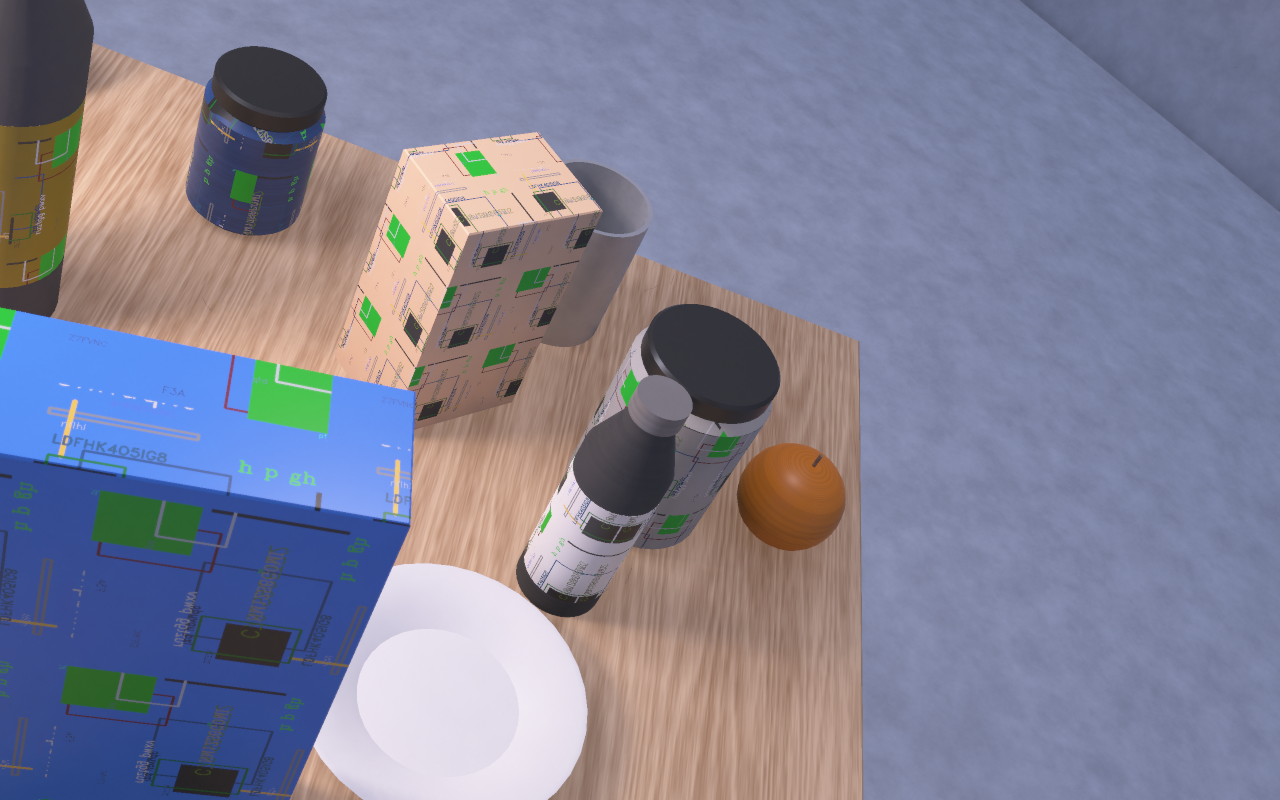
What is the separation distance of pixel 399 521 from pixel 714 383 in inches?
13.74

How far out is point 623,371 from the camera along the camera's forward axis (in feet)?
2.599

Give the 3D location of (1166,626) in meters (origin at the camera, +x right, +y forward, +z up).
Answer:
(0.742, 1.969, -0.319)

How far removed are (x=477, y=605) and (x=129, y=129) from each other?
416mm

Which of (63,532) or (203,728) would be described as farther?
(203,728)

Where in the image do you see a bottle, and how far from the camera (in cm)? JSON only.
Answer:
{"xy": [604, 500], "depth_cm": 72.1}

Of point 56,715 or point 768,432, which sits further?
point 768,432

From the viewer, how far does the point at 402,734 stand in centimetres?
69.9

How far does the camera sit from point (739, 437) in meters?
0.778

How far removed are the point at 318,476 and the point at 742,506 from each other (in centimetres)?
46.2

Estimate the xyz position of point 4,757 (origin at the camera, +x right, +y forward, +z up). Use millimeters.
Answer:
(-239, 526, -134)

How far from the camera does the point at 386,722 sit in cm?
70.0

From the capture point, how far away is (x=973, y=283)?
237.9 cm

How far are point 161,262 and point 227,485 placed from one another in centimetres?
47.3

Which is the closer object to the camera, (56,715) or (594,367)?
(56,715)

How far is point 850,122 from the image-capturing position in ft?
8.497

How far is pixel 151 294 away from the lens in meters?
0.835

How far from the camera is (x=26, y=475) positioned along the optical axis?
0.411 metres

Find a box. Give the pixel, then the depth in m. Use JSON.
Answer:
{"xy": [466, 272], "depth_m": 0.746}
